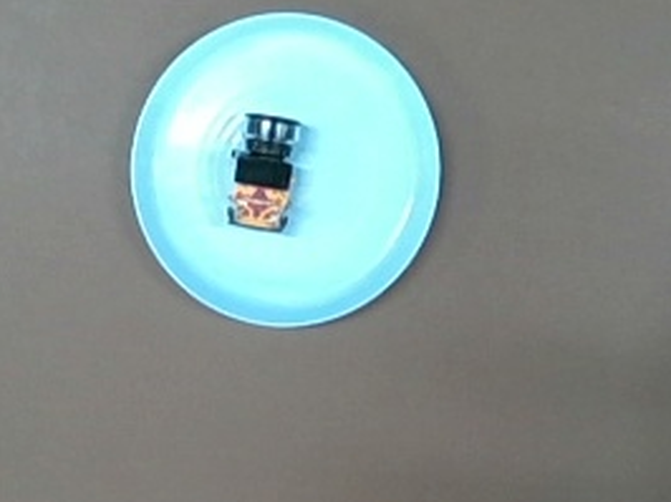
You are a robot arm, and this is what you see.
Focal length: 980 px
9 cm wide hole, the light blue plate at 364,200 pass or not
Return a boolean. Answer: false
